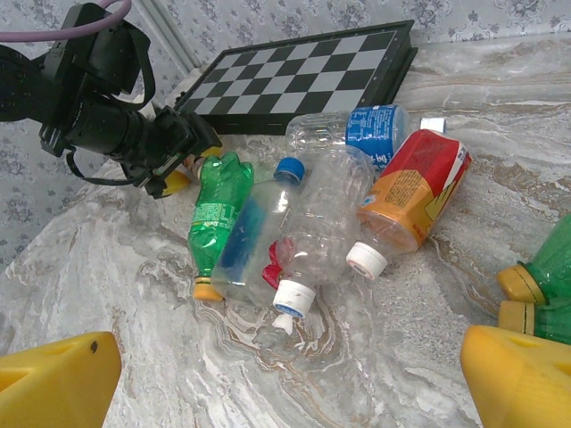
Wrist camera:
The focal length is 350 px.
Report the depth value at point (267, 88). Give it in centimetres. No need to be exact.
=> Around 50cm.
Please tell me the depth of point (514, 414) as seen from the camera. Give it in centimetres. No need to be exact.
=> It's 7cm away.
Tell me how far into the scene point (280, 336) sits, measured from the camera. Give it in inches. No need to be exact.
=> The camera is 12in from point (280, 336).
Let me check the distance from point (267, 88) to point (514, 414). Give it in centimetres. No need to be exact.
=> The distance is about 49cm.
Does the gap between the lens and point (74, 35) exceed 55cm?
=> No
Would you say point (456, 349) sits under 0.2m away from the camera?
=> No
